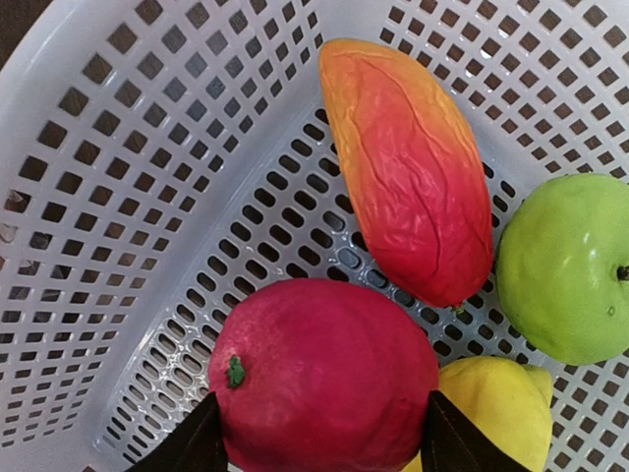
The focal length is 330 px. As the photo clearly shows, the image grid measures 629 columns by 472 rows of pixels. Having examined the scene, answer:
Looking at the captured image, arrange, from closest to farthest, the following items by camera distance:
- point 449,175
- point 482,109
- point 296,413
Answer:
point 296,413
point 449,175
point 482,109

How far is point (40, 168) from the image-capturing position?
6.4 centimetres

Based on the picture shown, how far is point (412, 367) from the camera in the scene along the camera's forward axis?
0.084m

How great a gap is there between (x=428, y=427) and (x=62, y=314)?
0.426ft

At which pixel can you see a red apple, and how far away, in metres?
[324,369], 0.073 metres

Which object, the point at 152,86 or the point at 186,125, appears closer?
the point at 152,86

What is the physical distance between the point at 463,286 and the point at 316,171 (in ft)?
0.262

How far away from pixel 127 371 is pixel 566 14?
24.6cm

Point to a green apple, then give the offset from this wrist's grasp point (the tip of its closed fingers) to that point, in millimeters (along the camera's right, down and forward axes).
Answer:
(565, 265), offset (78, -44, -5)

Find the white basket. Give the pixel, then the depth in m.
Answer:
[98, 197], 0.087 m

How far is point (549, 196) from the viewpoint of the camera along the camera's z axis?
0.100 meters

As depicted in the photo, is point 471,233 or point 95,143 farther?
point 471,233

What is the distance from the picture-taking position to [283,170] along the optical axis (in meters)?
0.149

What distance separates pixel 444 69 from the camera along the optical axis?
0.132m

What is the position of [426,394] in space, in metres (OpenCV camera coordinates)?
(0.031, 0.046, 0.085)

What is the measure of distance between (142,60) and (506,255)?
0.447ft

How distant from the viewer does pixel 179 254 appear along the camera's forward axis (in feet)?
0.459

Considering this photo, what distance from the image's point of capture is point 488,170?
5.97 inches

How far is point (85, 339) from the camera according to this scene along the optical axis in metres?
0.113

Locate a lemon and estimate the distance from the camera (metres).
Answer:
(491, 413), 0.091 metres

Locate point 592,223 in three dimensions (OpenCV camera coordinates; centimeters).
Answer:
(9.0, -0.3, 8.4)
